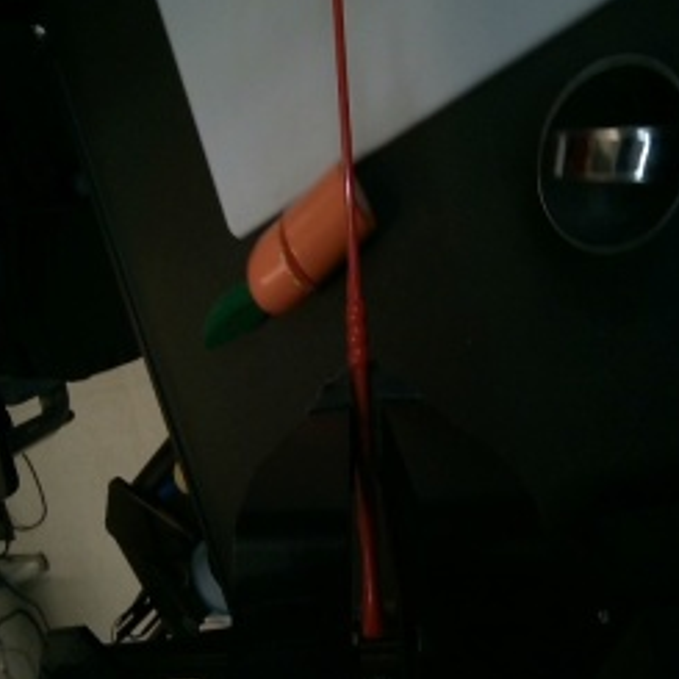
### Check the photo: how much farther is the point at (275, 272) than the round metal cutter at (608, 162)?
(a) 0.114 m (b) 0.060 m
(b)

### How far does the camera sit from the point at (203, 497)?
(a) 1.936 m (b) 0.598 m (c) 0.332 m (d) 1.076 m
(c)

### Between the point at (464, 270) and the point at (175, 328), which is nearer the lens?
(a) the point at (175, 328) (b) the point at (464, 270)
(b)

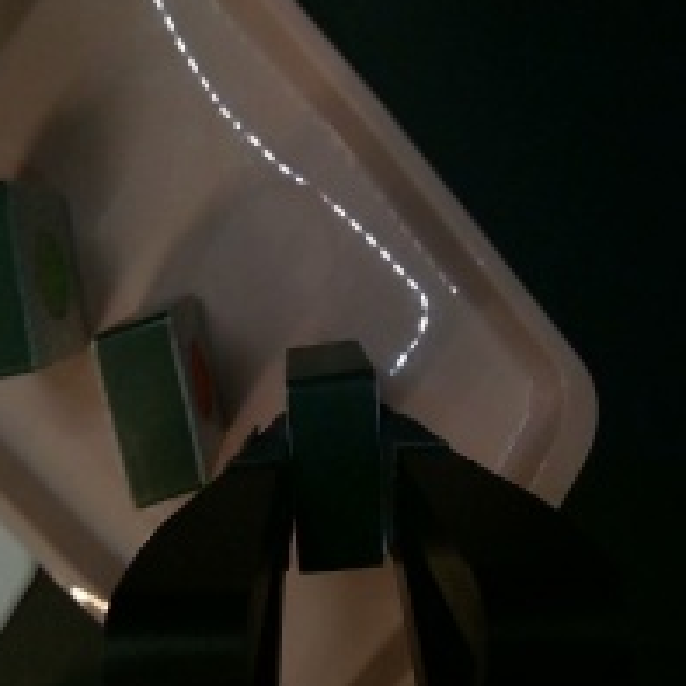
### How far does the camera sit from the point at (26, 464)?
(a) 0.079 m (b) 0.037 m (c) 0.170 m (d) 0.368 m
(c)

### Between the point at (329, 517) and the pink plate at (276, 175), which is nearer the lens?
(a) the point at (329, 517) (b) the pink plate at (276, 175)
(a)

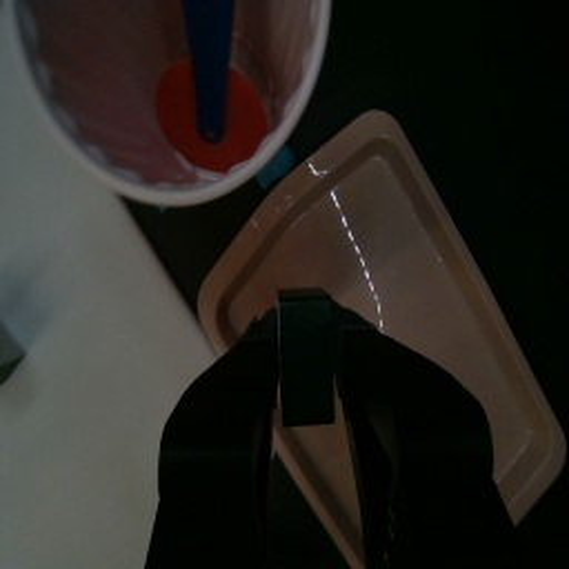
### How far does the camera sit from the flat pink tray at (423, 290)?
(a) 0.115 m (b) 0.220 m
(b)

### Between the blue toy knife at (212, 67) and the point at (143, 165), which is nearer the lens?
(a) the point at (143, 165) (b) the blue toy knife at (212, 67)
(a)

